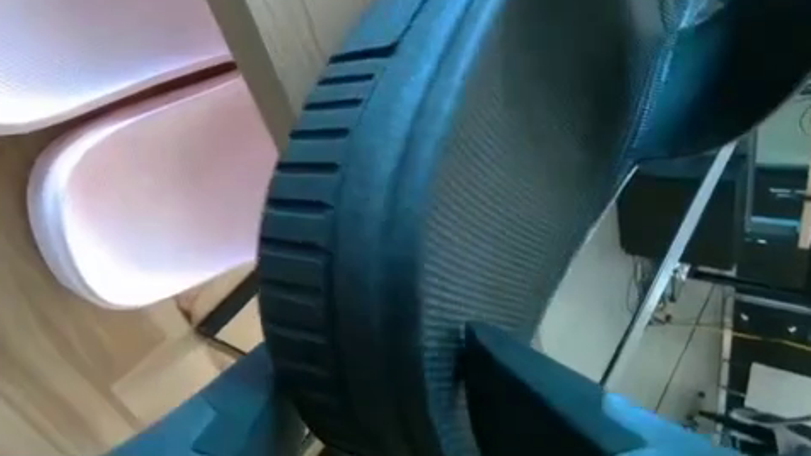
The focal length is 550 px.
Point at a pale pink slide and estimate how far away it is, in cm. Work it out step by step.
Position in the image: (149, 184)
Opposite edges: (122, 111), (192, 284)
Apparent span = √((192 − 122)² + (284 − 111)²) = 187 px
Physical span ≈ 8.7 cm
Depth = focal length × physical span ÷ apparent span = 550 × 8.7 ÷ 187 = 25.6 cm
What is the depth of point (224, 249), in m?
0.283
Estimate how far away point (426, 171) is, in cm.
7.3
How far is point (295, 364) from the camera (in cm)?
7.8
